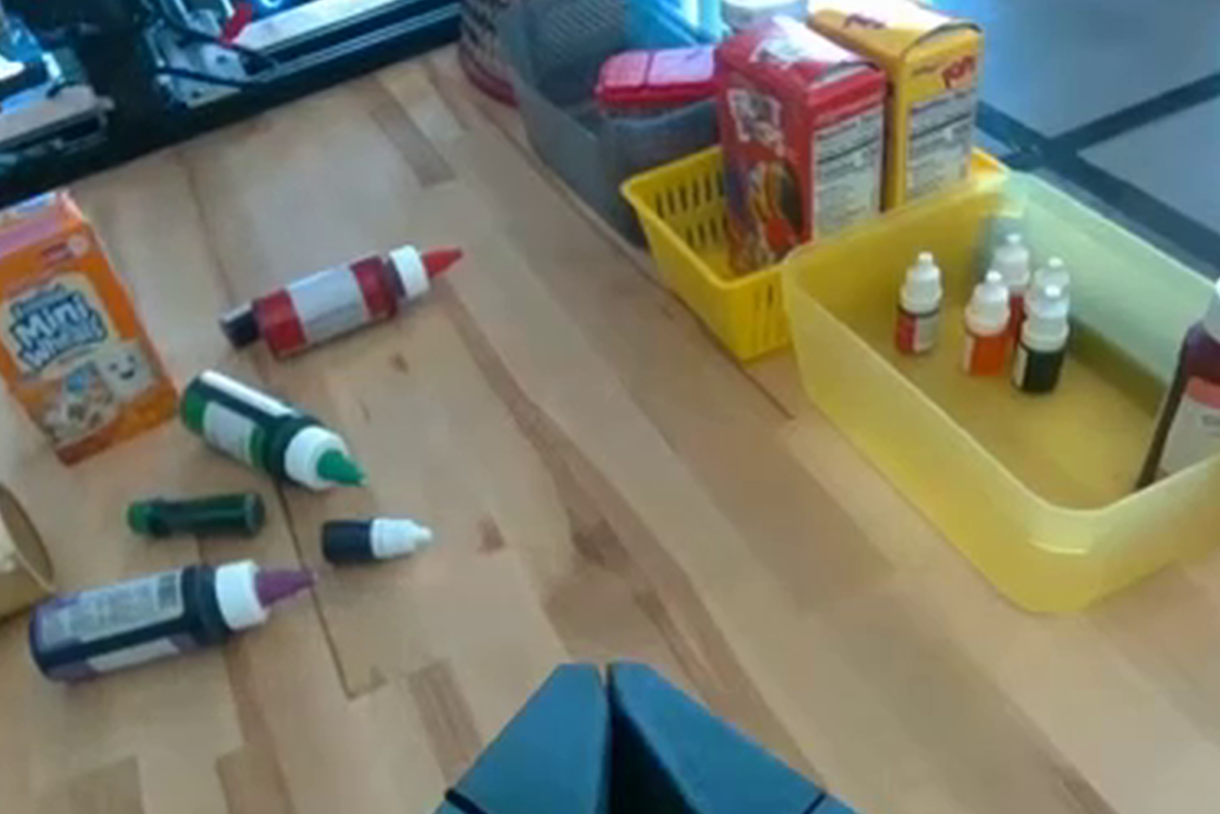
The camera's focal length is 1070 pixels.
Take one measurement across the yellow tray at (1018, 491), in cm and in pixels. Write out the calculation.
Physical size: about 13.7 cm
Edge pixels: (909, 500), (1156, 252)
Size in the image = sqrt((1156 - 909)^2 + (500 - 252)^2) = 350 px
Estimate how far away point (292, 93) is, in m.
0.817
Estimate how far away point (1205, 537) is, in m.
0.384
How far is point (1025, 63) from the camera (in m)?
2.312
